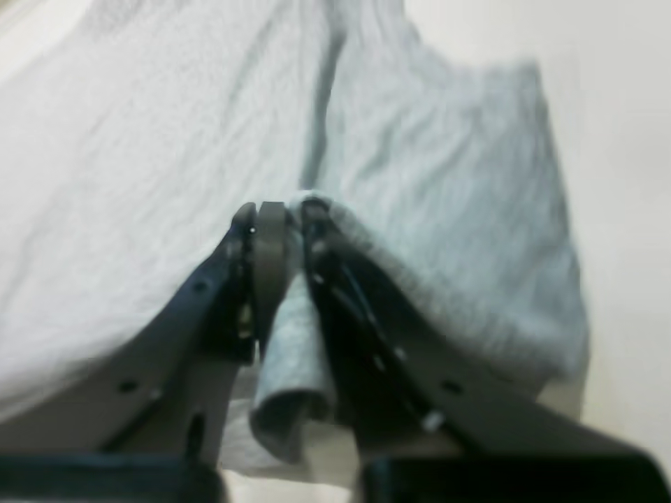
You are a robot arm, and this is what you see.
Input: Distance of the spot located at <437, 189> from camera < 500 mm? Write 1 for yes and 0 for no.
Output: 1
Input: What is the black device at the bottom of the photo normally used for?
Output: It is a gripper, used for grasping and holding things.
Input: Is it the case that pixel <623, 261> is closer to the camera than pixel <453, 97>? Write 1 for yes and 0 for no.
Output: 1
Input: which of pixel <639, 212> and pixel <351, 79> does the camera see from farther away
Output: Pixel <351, 79>
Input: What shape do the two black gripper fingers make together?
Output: They taper toward each other and meet at the top, like an upside-down V.
Input: Give me the range from the camera to pixel <439, 72>. Use mm.
Output: 235 mm
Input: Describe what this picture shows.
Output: A black two-fingered gripper is pinching a fold of pale grey-blue fabric that lies on a light-coloured surface.
